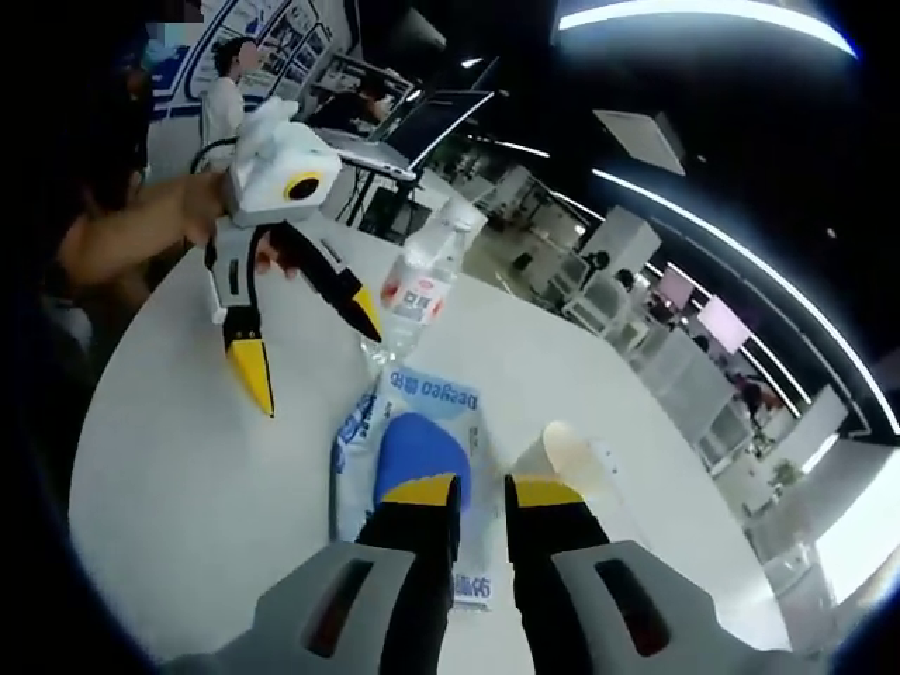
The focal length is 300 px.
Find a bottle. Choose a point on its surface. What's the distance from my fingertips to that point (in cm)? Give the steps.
Where the fingertips would meet: pixel (505, 464), depth ≈ 12.8 cm
Bottle: pixel (423, 273), depth ≈ 24.1 cm
Ahead = object depth - fingertip depth = 24.1 - 12.8 = 11.3 cm
Right of the fingertips ≈ -5.8 cm
Down from the fingertips ≈ -11.3 cm
Total distance = √(ahead² + right² + down²) = √(11.3² + (-5.8)² + (-11.3)²) = 17.0 cm
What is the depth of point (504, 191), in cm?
476.7
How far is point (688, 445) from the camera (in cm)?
73.6
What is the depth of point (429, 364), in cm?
34.4
